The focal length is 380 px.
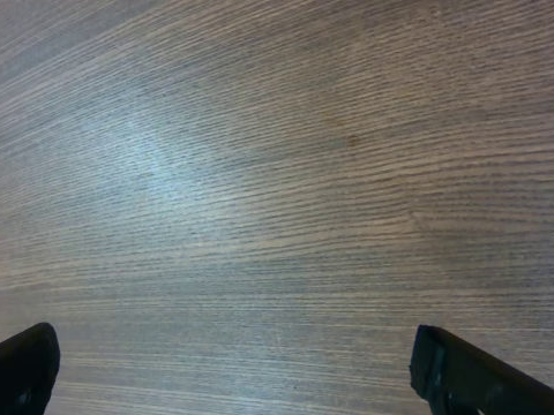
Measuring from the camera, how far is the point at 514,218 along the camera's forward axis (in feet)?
0.549

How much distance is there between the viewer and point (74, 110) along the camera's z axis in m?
0.236

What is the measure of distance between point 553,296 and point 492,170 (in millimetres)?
58

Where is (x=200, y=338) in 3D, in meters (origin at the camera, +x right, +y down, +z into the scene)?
(-0.048, 0.081, 0.227)

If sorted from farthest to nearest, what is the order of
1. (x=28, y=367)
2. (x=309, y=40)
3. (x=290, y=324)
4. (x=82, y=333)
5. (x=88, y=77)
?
1. (x=82, y=333)
2. (x=88, y=77)
3. (x=290, y=324)
4. (x=309, y=40)
5. (x=28, y=367)

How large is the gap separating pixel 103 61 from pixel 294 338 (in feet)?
0.664

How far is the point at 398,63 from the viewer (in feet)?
0.567

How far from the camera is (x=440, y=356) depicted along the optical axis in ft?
0.294

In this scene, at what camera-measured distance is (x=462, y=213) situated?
17.3 centimetres

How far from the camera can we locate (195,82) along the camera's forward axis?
0.206 meters

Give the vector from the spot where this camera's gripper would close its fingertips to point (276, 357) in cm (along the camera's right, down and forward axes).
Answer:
(0.9, 5.0, 11.8)

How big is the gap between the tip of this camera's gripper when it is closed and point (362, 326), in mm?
115

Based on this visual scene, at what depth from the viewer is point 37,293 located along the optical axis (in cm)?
27.1

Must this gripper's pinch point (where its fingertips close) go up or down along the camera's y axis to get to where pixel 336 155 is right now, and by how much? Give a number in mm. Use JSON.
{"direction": "up", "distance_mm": 60}

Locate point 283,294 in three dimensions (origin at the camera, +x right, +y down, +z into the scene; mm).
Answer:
(3, 47, 206)

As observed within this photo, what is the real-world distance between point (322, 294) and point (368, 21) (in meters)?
0.134

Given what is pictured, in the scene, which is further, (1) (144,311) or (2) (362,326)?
(1) (144,311)

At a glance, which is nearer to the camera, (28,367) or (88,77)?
(28,367)

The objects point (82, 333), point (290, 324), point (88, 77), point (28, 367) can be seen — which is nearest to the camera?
point (28, 367)

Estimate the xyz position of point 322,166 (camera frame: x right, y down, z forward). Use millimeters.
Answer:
(22, -20, 190)

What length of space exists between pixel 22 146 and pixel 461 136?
0.920 ft

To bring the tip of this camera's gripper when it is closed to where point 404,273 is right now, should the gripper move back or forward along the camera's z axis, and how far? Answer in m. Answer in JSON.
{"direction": "forward", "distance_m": 0.090}

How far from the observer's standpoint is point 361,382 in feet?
0.650

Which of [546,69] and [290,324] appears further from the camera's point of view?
[290,324]

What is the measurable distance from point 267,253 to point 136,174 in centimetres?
9.6

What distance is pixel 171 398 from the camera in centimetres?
24.1
